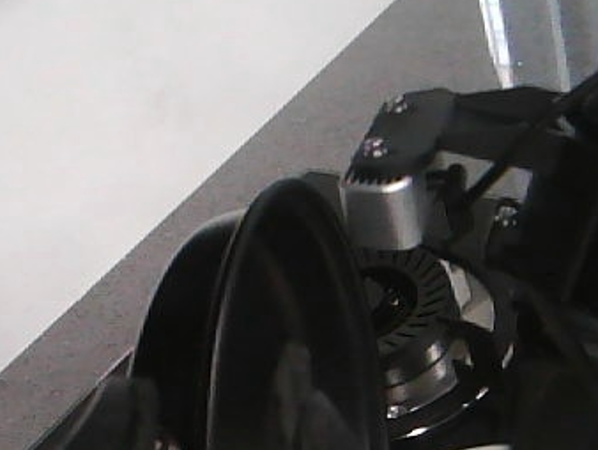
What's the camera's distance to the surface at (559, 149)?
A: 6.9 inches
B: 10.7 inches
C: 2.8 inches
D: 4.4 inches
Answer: B: 10.7 inches
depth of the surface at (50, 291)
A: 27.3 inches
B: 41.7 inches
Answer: A: 27.3 inches
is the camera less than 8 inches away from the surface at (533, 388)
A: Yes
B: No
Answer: B: No
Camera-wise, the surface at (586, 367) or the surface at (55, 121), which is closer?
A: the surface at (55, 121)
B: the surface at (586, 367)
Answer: B: the surface at (586, 367)
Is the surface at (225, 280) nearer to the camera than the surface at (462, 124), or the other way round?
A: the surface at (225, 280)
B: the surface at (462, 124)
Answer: A: the surface at (225, 280)
